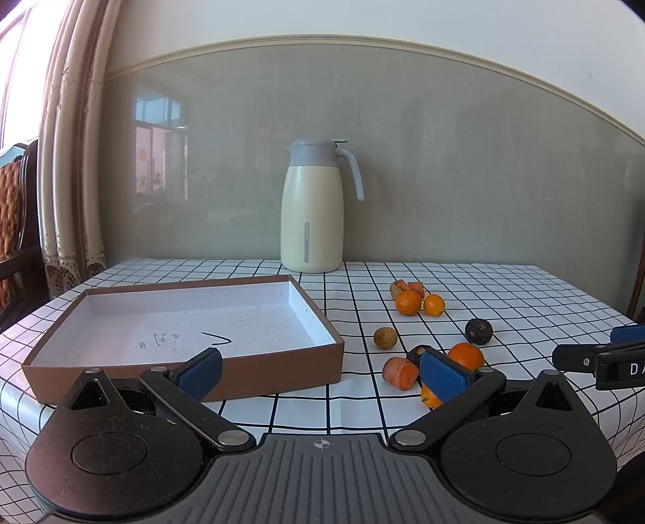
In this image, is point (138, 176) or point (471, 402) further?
point (138, 176)

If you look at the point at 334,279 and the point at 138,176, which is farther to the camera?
the point at 138,176

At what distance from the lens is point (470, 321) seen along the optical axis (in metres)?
0.367

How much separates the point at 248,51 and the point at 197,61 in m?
0.140

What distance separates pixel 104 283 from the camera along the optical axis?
1.689 ft

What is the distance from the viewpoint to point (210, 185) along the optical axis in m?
0.681

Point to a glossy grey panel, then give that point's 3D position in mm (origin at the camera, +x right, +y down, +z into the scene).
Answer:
[463, 169], at (357, -277, 671)

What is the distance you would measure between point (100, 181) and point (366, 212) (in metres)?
0.758

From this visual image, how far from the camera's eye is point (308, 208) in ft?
1.907

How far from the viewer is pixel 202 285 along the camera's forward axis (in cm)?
42.4

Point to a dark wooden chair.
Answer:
[14,225]

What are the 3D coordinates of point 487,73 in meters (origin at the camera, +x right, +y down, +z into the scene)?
(0.446, -0.556, 0.583)

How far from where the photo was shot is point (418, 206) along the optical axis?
2.298ft

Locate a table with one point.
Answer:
[503, 290]

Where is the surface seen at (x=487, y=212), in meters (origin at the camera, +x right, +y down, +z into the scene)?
(0.437, -0.176, 0.702)

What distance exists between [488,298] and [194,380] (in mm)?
545

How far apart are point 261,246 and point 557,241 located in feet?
2.883

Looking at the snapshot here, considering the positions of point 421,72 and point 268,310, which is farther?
point 421,72

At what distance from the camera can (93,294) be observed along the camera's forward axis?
36.3cm

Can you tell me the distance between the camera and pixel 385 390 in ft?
0.914
